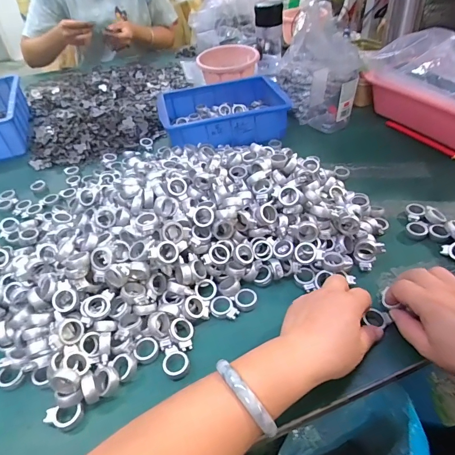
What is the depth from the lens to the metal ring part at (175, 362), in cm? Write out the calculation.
Edges: (175, 346), (175, 380)
Physical size across the line of sight ≈ 3.5 cm
Size in pixels = 380 - 346 = 34 px
Focal length ≈ 340 px
Depth = focal length * physical size / size in pixels = 340 * 3.5 / 34 = 35.0 cm
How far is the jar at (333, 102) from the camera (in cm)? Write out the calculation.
Edges: (325, 70), (325, 133)
Physical size across the line of sight ≈ 12.4 cm
Size in pixels = 133 - 70 = 63 px
Depth = focal length * physical size / size in pixels = 340 * 12.4 / 63 = 66.9 cm
